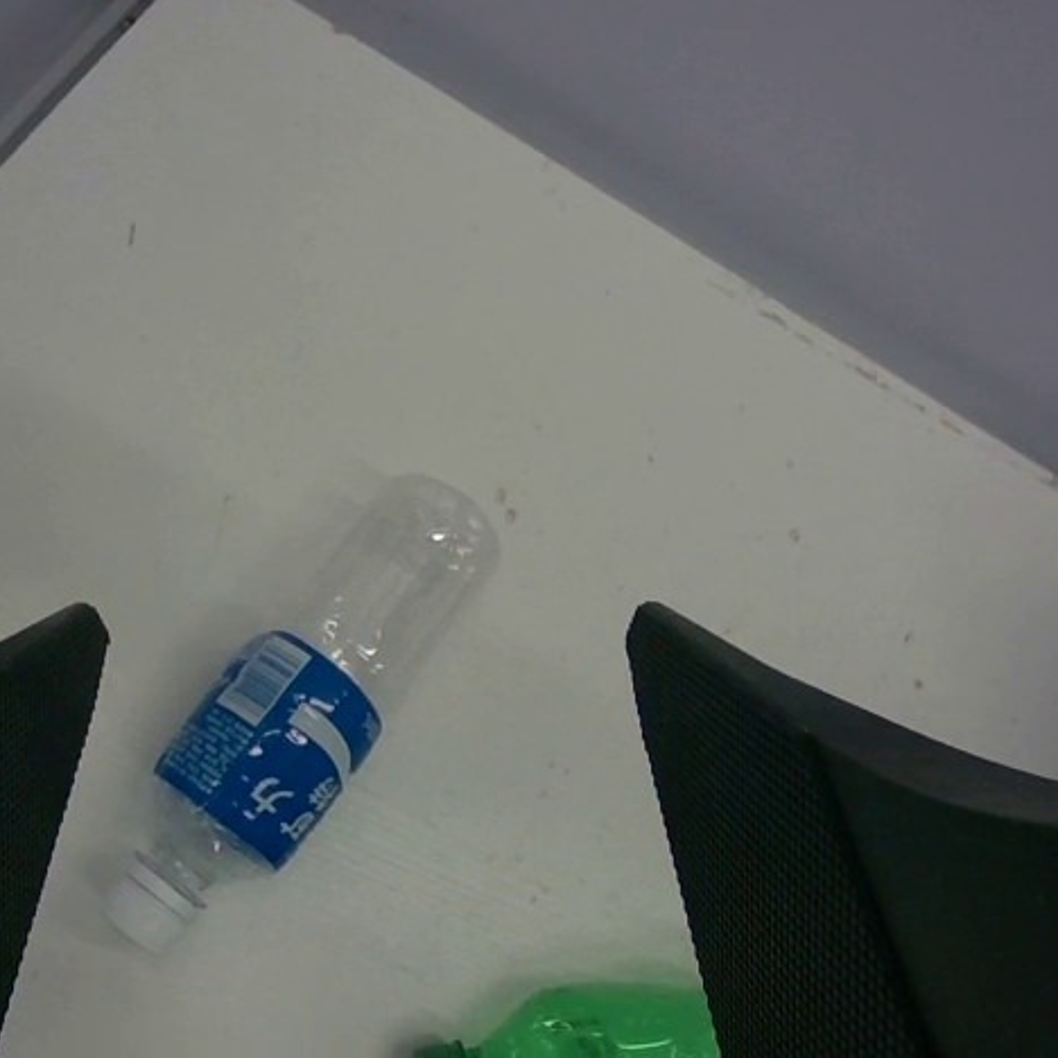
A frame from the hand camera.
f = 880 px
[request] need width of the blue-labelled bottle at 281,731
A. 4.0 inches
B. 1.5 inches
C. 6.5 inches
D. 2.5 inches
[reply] D.
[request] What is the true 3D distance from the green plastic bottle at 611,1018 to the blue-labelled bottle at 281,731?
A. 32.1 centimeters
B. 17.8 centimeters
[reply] B.
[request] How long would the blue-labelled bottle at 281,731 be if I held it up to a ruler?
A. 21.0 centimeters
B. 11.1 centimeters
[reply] A.
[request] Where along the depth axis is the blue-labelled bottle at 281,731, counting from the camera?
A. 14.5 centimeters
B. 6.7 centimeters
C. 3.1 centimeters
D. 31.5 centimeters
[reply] D.
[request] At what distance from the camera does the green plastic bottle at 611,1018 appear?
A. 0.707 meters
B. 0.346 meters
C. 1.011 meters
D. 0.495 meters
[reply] B.
